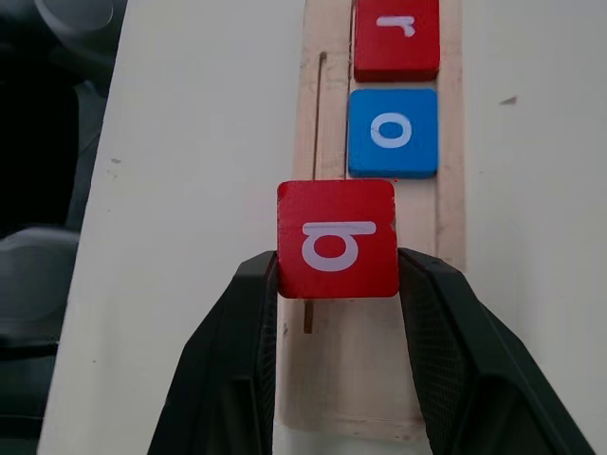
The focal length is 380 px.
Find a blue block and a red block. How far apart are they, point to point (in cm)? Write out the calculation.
Blue block: pixel (393, 128), depth ~ 14.4 cm
Red block: pixel (336, 223), depth ~ 9.9 cm
Offset across the image ~ 4.6 cm
Depth offset = 14.4 - 9.9 = 4.5 cm
Distance = sqrt(offset across the image**2 + depth offset**2) = sqrt(4.6**2 + 4.5**2) = 6.4 cm
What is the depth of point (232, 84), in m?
0.167
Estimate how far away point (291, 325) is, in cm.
14.5
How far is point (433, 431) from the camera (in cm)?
7.3
